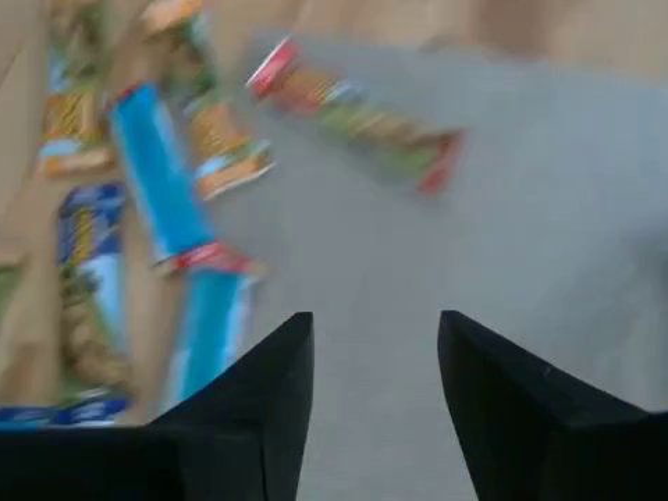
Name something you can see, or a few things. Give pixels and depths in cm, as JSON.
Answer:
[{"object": "red-ended tan bar", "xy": [354, 114], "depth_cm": 28.4}]

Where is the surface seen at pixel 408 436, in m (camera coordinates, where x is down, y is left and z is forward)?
(0.095, -0.038, 0.231)

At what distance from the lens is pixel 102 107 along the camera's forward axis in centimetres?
28.0

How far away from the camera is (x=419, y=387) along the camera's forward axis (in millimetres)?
238

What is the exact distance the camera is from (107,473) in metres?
0.036

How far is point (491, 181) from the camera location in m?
0.272

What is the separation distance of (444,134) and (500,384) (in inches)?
9.06

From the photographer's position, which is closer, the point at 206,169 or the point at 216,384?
the point at 216,384

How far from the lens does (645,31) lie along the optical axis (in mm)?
303

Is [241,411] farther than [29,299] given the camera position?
No

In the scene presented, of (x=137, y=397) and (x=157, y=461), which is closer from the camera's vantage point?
(x=157, y=461)

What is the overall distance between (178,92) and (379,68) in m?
0.128

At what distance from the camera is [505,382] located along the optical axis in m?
0.069

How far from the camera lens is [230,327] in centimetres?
23.3

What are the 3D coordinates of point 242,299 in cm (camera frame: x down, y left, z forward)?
(2.7, 4.9, 24.5)

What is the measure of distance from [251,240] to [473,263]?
128 mm

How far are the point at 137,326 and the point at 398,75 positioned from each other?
221 mm

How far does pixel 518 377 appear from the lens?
0.070m
